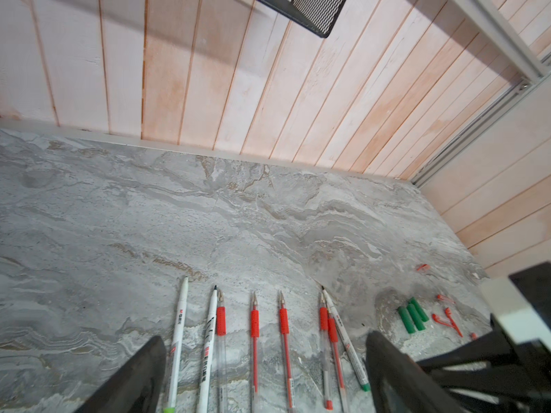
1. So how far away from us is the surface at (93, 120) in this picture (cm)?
37.2 centimeters.
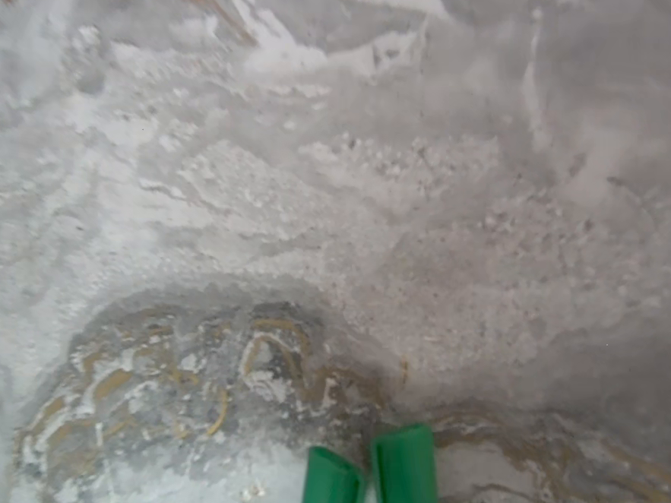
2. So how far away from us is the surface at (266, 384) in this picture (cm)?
13.2 centimeters.
